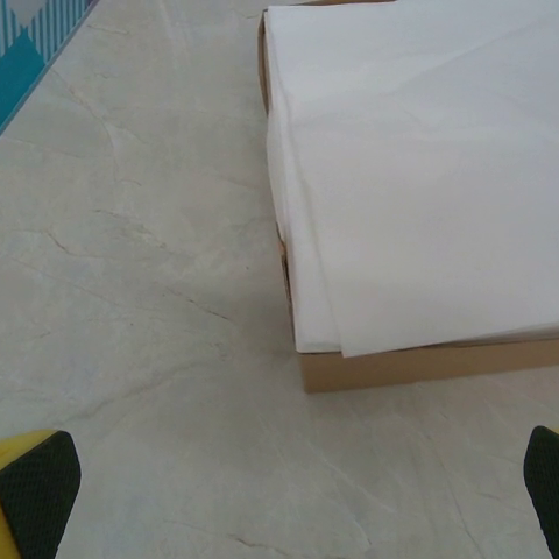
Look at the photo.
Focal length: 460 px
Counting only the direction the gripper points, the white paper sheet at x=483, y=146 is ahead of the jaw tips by 133 mm.
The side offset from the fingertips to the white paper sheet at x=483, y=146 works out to 80 mm right.
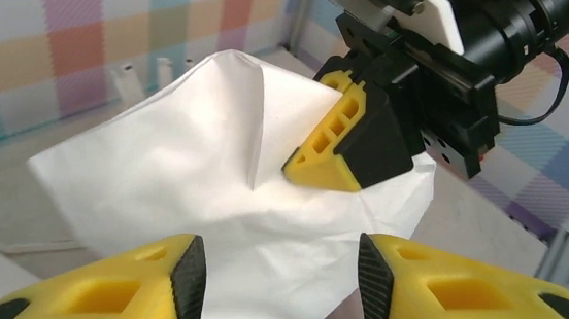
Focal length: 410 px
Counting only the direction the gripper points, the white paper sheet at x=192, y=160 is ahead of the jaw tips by 91 mm.
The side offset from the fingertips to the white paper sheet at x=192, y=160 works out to 41 mm left.
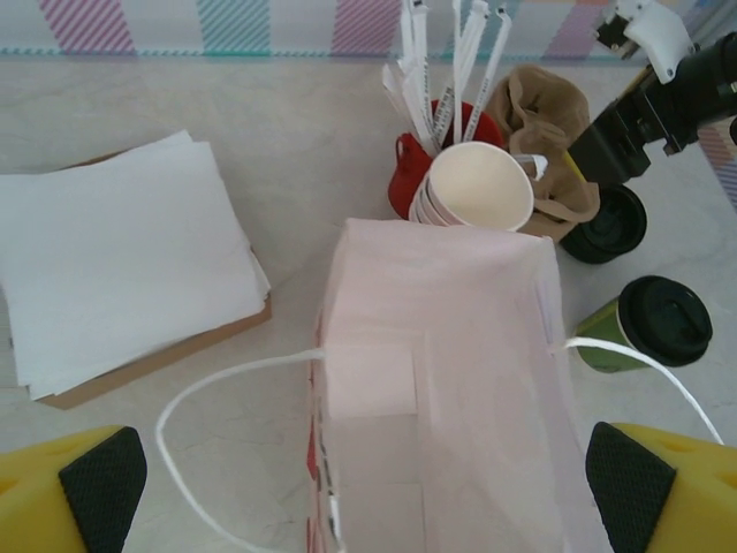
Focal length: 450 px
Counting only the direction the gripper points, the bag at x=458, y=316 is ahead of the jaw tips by 239 mm.
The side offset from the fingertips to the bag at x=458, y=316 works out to 76 mm right.
